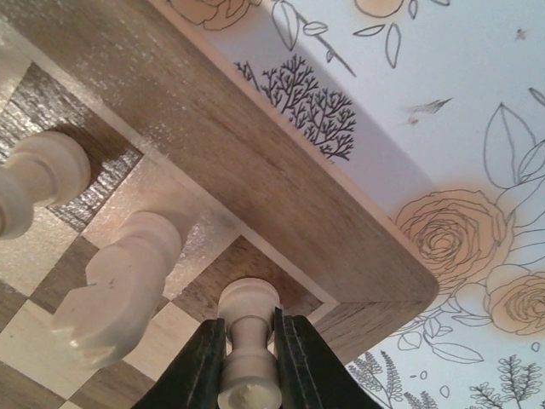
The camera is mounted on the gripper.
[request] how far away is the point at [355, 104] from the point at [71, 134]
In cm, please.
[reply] About 7.4 centimeters, straight-line.
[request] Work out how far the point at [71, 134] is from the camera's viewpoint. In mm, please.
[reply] It's 82 millimeters away.
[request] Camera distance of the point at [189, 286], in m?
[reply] The depth is 0.099 meters.
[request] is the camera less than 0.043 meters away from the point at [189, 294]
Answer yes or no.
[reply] No
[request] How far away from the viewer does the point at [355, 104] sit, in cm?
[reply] It's 10.4 centimeters away.
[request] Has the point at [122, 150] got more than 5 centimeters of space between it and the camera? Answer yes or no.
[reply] Yes
